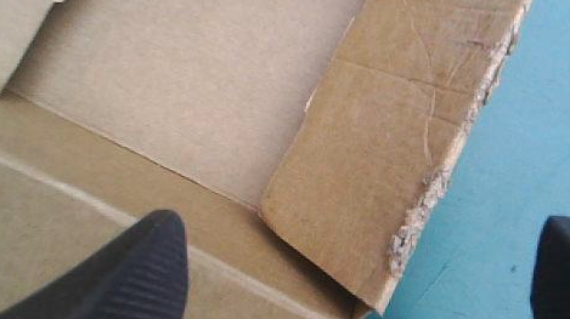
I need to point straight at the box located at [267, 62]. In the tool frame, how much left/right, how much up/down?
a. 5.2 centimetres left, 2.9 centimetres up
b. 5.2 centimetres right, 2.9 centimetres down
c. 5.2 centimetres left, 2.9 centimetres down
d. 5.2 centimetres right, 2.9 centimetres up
c
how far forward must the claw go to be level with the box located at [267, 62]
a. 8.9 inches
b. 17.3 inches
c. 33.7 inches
a
